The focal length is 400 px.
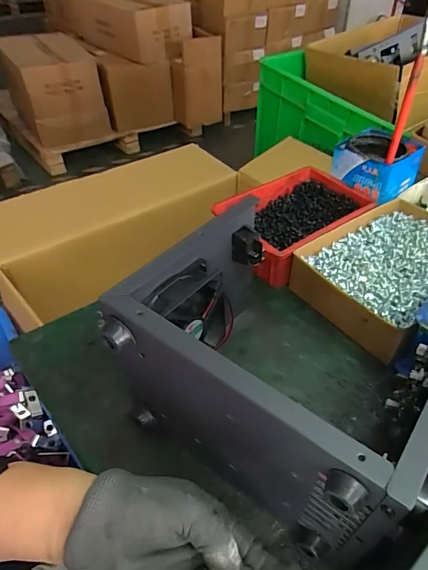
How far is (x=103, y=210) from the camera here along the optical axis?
2.872ft

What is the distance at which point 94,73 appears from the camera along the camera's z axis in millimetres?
2457

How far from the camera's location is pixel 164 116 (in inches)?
102.31

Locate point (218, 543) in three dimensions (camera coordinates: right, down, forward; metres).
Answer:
(0.003, 0.165, 0.236)

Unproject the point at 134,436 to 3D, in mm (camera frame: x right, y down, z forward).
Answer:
(-71, 140, 362)

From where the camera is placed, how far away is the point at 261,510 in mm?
310

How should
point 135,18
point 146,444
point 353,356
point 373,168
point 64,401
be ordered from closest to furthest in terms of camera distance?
point 146,444 → point 64,401 → point 353,356 → point 373,168 → point 135,18

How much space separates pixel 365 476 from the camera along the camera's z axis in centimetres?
18.6

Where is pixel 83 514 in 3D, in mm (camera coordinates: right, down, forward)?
(-80, 142, 241)

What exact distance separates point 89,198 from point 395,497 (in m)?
0.839

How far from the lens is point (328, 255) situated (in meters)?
0.501

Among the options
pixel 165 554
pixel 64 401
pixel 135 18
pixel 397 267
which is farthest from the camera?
pixel 135 18

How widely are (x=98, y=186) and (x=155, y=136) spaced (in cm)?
181.7

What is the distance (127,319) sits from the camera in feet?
0.905

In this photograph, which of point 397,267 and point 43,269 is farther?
point 43,269

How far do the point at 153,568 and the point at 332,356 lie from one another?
0.920 ft

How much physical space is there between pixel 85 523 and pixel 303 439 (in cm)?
14.4

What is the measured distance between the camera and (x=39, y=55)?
7.886ft

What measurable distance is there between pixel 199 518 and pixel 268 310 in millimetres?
285

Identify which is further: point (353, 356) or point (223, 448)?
point (353, 356)

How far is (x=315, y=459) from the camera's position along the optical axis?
20.7cm

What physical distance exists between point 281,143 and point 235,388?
2.924 ft

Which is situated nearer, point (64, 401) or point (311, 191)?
point (64, 401)
